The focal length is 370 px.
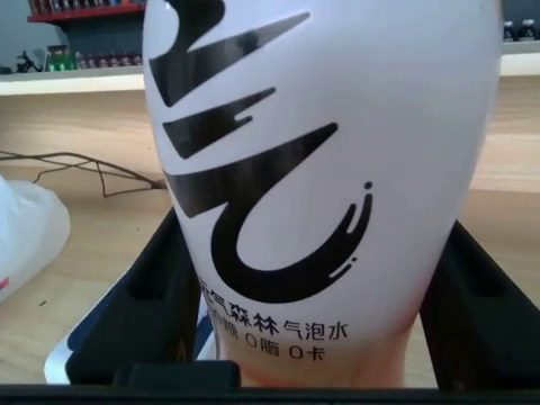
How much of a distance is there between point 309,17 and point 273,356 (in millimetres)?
70

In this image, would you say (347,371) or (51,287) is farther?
(51,287)

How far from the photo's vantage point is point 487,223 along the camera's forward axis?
0.397 meters

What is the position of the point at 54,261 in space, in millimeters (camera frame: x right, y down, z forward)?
(-243, 67, 420)

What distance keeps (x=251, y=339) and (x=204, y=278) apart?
0.70 inches

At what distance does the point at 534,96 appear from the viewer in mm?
391

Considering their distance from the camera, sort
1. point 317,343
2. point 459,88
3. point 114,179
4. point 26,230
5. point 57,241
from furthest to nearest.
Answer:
1. point 114,179
2. point 57,241
3. point 26,230
4. point 317,343
5. point 459,88

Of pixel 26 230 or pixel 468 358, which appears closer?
pixel 468 358

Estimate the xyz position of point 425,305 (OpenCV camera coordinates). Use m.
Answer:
(0.041, 0.027, 0.097)

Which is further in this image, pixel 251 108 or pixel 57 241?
pixel 57 241

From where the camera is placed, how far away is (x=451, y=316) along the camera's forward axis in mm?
81

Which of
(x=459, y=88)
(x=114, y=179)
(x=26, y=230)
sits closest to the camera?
(x=459, y=88)

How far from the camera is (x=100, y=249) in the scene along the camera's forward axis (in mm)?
435

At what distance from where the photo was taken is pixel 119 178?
629mm

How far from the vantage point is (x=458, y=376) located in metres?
0.077

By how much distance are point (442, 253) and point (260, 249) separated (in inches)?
1.89

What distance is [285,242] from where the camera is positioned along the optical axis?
0.229ft

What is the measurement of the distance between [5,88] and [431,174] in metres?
0.637

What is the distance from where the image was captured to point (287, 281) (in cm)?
7.4

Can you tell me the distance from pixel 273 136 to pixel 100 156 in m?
0.679

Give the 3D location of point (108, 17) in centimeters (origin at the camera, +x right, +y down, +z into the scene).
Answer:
(-92.4, -106.2, 211.9)

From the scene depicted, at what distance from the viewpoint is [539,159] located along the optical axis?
42.0 cm

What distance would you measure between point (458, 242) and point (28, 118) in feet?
2.555
